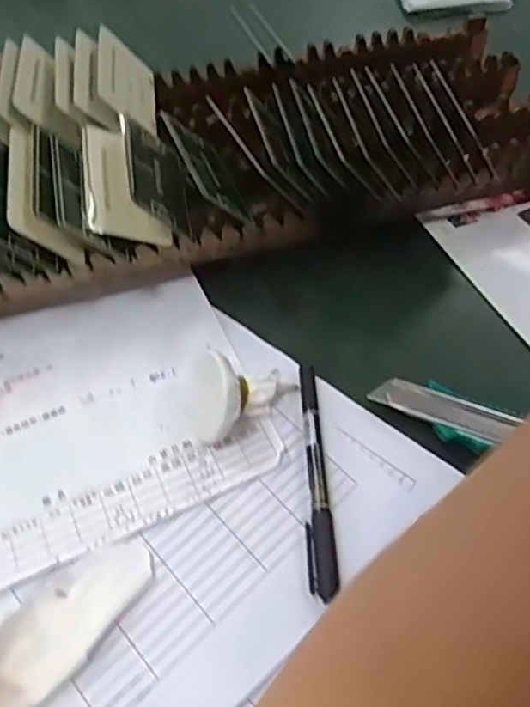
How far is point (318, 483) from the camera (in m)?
0.339
